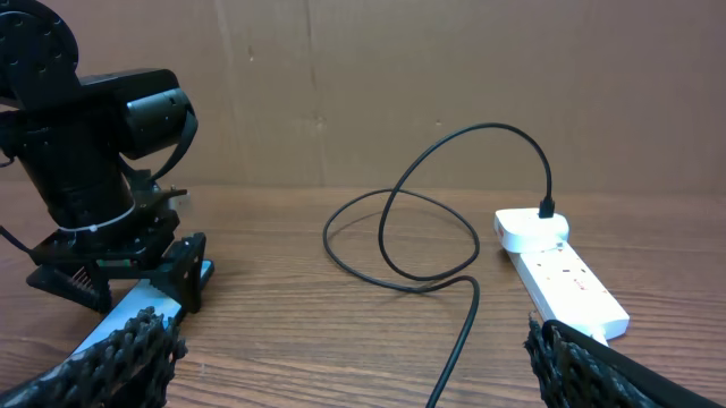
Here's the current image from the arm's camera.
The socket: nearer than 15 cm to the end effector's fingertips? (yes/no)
No
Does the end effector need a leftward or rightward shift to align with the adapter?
Right
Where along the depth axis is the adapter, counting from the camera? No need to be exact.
Roughly 39 cm
